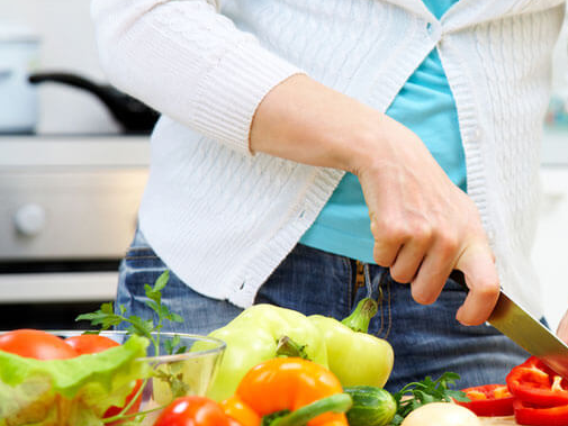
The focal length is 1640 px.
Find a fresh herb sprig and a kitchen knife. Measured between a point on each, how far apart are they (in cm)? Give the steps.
Fresh herb sprig: pixel (140, 323), depth ~ 120.4 cm
Kitchen knife: pixel (549, 349), depth ~ 140.7 cm
Offset in the image plane ~ 32.1 cm
Depth offset = 140.7 - 120.4 = 20.3 cm
Total distance = sqrt(offset in the image plane**2 + depth offset**2) = sqrt(32.1**2 + 20.3**2) = 38.0 cm
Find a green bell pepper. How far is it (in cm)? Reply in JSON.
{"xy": [263, 344], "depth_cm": 134.8}
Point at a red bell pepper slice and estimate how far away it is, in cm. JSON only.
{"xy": [566, 415], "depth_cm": 141.6}
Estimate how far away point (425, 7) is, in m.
1.554
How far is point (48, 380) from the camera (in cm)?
103.9
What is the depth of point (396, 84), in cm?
155.9
